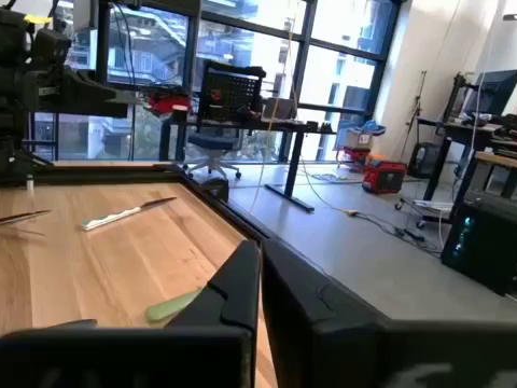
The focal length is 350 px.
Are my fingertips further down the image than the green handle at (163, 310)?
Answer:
no
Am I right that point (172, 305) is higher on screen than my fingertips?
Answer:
no
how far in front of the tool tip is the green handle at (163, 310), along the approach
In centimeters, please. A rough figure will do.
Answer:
21
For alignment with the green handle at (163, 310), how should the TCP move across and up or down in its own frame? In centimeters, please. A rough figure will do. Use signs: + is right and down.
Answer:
-8, 19
